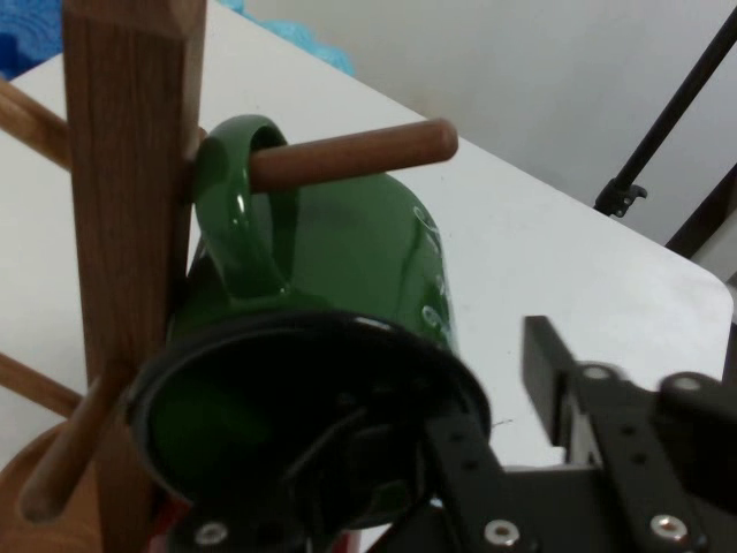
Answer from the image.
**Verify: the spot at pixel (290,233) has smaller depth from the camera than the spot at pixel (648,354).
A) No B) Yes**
B

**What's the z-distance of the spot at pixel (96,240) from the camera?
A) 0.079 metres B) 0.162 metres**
B

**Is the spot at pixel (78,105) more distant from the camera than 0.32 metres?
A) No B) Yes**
A

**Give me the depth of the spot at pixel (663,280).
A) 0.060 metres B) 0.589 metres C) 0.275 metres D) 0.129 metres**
B

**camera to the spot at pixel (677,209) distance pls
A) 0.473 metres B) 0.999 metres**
B

